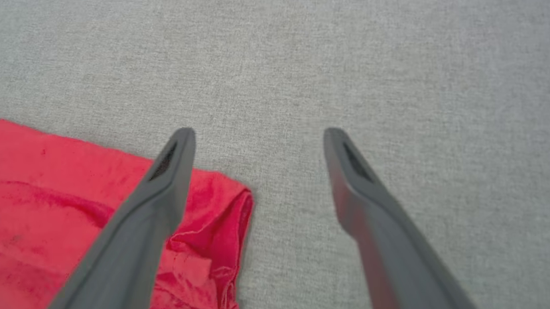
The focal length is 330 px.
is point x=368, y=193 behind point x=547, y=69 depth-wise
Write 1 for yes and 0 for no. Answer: 0
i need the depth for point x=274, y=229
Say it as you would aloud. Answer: Twenty-one centimetres.
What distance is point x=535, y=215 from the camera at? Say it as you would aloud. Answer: Nineteen centimetres.
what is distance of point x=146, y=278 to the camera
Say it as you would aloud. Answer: Seven centimetres.
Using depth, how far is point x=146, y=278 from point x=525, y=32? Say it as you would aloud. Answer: Twenty-seven centimetres.
